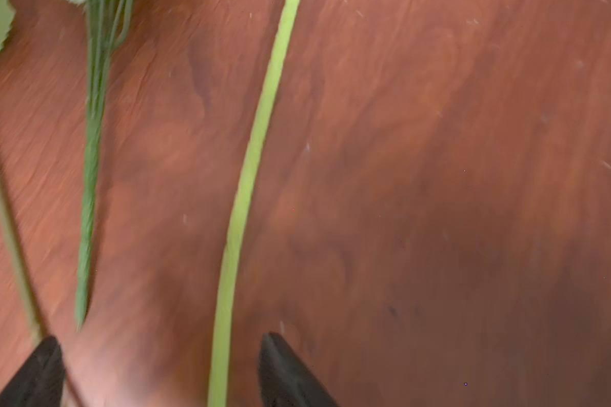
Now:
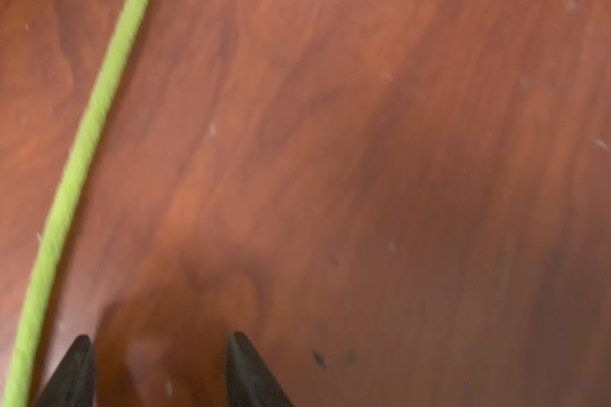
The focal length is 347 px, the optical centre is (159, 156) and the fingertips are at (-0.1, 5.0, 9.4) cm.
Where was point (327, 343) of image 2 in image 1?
[398, 301]
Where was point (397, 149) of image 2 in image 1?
[446, 165]
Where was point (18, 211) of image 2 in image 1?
[169, 200]
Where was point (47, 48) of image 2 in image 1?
[185, 89]
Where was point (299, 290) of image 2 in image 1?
[376, 263]
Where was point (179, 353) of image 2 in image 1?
[288, 302]
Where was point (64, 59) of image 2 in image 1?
[198, 96]
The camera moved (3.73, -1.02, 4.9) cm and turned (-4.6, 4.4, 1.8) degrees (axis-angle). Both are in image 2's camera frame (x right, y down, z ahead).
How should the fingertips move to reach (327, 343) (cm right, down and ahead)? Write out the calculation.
Same point in image 1: (398, 301)
Lens distortion: small
With the camera's turn undone = (398, 301) rotated by (4.6, -4.4, -1.8) degrees = (358, 257)
Parallax in y = 257 − 343 = -86 px
Pixels from centre = 257 − 156 = 101 px
Depth = (focal length × move down − pixels from centre × move ahead) ÷ parallax = (347 × (-1.02) − 101 × 4.9) ÷ (-86) = (-353.94 − 494.9) ÷ (-86) = -848.84 ÷ (-86) = 9.9 cm
Right of the camera ≈ 4.8 cm
Down from the camera ≈ 5.0 cm
Offset = (right, down, depth) − fingertips = (4.8, 5.0, 9.9) − (-0.1, 5.0, 9.4) = (4.9, 0.0, 0.5) cm
Between the fingers? maybe
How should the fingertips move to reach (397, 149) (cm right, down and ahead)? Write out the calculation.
Same point in image 1: (446, 165)
Lens distortion: small
With the camera's turn undone = (446, 165) rotated by (4.6, -4.4, -1.8) degrees = (404, 129)
Parallax in y = 129 − 149 = -20 px
Pixels from centre = 129 − 156 = -27 px
Depth = (focal length × move down − pixels from centre × move ahead) ÷ parallax = (347 × (-1.02) − (-27) × 4.9) ÷ (-20) = (-353.94 − (-132.3)) ÷ (-20) = -221.64 ÷ (-20) = 11.1 cm
Right of the camera = (x − centre x) × depth ÷ focal length = (397 − 159) × 11.1 ÷ 347 = 7.6 cm
Down from the camera = (y − centre y) × depth ÷ focal length = (149 − 156) × 11.1 ÷ 347 = -0.2 cm
Offset = (right, down, depth) − fingertips = (7.6, -0.2, 11.1) − (-0.1, 5.0, 9.4) = (7.7, -5.2, 1.7) cm
Between the fingers? no
